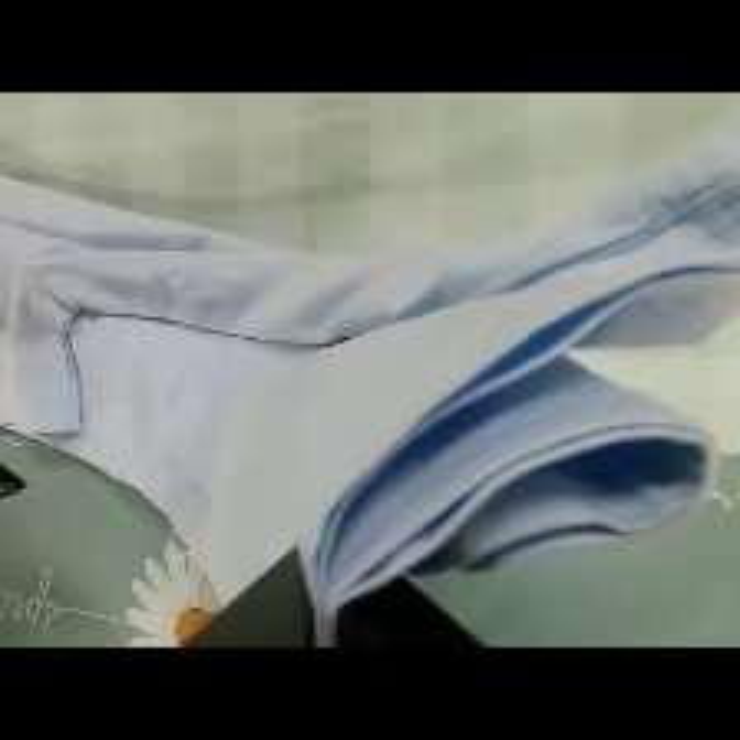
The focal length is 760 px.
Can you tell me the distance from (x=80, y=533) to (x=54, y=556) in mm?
32

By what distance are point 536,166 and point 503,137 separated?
2.1 cm

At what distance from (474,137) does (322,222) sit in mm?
87

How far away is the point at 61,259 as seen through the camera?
0.475 metres

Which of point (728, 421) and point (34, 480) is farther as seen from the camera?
point (34, 480)

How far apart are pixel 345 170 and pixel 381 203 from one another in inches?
1.06

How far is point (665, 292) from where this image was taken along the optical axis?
32.5 cm

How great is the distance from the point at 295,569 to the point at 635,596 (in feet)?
0.749

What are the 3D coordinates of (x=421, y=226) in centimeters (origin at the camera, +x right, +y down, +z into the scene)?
(4.9, -9.0, 36.7)

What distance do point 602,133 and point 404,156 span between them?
0.091 meters

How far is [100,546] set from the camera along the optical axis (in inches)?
19.63

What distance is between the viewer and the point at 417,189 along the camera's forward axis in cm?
36.6

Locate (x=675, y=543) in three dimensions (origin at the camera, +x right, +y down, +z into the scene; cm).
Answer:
(15.3, 5.7, 32.8)

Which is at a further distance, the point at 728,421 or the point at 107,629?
the point at 107,629

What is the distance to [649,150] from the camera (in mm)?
315

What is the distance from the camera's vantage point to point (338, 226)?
0.389 metres

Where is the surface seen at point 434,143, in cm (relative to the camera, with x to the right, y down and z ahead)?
(5.4, -12.7, 35.9)

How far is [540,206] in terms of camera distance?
0.339 meters

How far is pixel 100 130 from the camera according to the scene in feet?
1.511

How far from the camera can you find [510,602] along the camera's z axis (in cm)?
36.7
